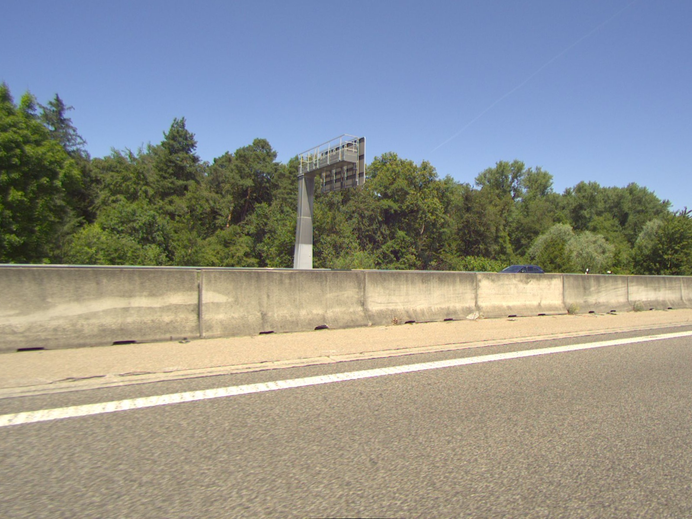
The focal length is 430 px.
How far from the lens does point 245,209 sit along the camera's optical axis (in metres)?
65.1

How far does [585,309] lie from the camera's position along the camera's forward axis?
12893 mm

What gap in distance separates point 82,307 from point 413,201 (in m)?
72.5

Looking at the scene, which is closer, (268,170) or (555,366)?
(555,366)

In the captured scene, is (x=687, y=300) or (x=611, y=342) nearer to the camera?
(x=611, y=342)

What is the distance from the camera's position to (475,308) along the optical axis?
36.2 ft

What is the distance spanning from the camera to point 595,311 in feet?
41.0

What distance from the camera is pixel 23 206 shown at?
81.8ft

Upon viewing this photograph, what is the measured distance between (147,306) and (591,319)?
10345mm

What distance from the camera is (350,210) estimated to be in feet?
237

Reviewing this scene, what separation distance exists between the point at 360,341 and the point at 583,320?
21.7 ft

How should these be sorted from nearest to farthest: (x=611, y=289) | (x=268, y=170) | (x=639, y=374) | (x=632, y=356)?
(x=639, y=374) < (x=632, y=356) < (x=611, y=289) < (x=268, y=170)

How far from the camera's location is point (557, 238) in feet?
194

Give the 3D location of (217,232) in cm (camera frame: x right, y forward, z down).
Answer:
(-1680, 5614, -343)

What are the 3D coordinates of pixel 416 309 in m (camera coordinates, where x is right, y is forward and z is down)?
(1.67, 10.06, 1.14)

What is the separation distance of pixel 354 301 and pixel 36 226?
24.1 metres

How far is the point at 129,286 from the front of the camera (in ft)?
23.1

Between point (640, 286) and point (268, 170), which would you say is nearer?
point (640, 286)

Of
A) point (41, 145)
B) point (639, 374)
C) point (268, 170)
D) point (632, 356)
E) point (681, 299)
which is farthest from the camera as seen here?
point (268, 170)

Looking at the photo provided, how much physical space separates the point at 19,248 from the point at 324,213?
23.5 metres

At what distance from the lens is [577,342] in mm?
7902

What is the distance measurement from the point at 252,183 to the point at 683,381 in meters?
64.8

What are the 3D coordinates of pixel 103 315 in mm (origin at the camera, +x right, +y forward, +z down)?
(-3832, 6835, 859)
